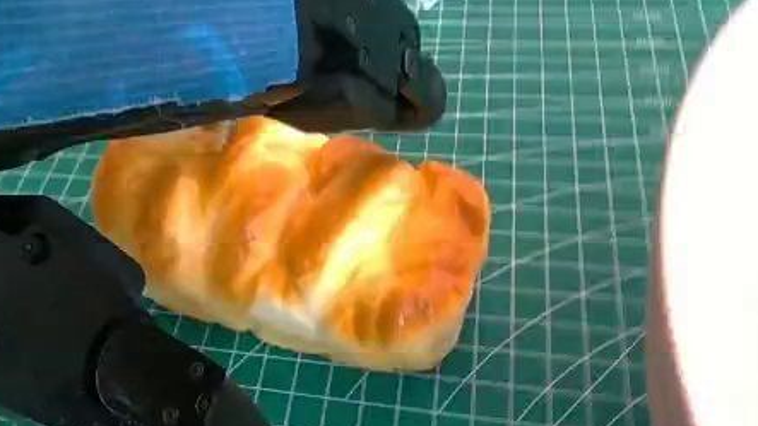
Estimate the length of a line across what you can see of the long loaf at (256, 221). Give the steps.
Physical size ≈ 10.9 cm
Endpoints: (94, 171), (474, 290)
Size in the image = √((474 - 94)² + (290 - 171)²) = 398 px
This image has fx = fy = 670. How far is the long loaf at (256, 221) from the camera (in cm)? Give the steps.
Depth = focal length · physical size / size in the image = 670 · 10.9 / 398 = 18.3 cm
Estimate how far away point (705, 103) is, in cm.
10.5
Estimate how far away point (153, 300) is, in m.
0.210
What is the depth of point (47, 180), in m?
0.250
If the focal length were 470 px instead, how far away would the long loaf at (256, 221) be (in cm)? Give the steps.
Depth = focal length · physical size / size in the image = 470 · 10.9 / 398 = 12.9 cm
